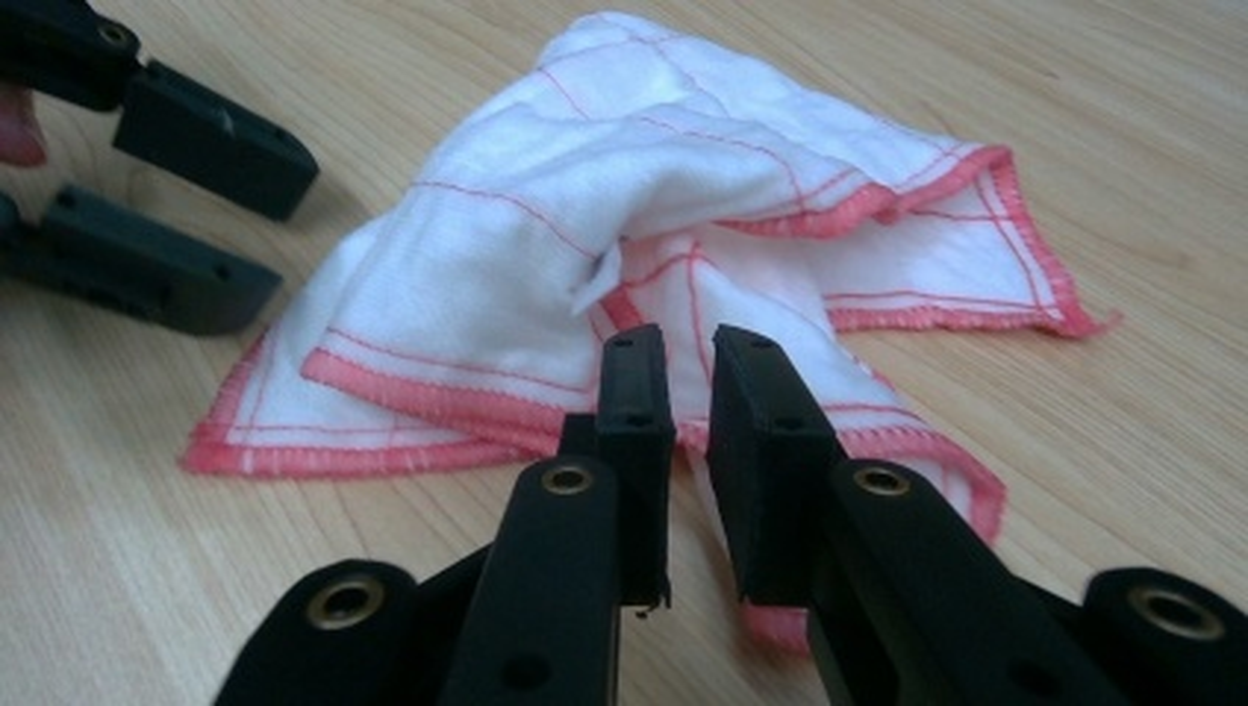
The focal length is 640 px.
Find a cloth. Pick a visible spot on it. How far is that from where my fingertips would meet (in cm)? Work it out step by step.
Where the fingertips would meet: at (673, 389), depth ~ 11.2 cm
Cloth: at (663, 189), depth ~ 13.0 cm
Forward = object depth - fingertip depth = 13.0 - 11.2 = 1.8 cm
Right of the fingertips ~ -0.1 cm
Down from the fingertips ~ -4.0 cm
Total distance = sqrt(forward**2 + right**2 + down**2) = sqrt(1.8**2 + (-0.1)**2 + (-4.0)**2) = 4.4 cm
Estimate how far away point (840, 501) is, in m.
0.068
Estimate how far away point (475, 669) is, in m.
0.048
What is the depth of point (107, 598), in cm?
12.8
